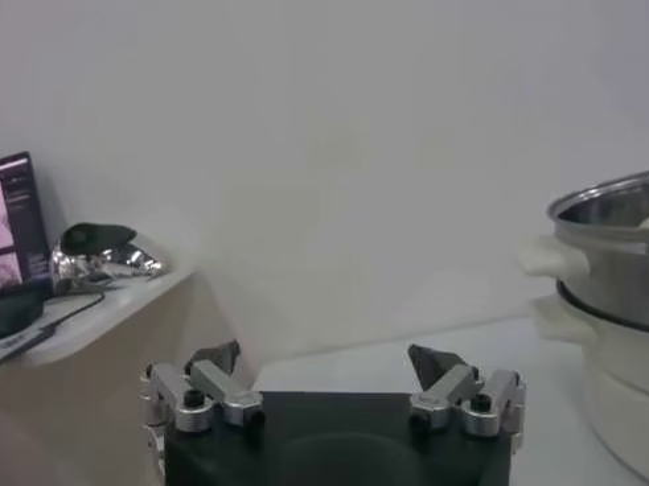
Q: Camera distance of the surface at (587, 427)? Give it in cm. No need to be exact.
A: Looks like 44 centimetres.
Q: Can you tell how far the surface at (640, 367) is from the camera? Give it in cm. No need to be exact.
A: 31 centimetres, roughly.
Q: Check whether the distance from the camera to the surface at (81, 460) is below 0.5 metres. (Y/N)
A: N.
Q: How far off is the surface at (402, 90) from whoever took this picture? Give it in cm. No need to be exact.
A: Looks like 67 centimetres.
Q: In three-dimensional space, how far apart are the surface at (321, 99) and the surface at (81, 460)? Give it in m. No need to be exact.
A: 0.86 metres
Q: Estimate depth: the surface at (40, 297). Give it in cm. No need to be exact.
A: Its depth is about 68 centimetres.
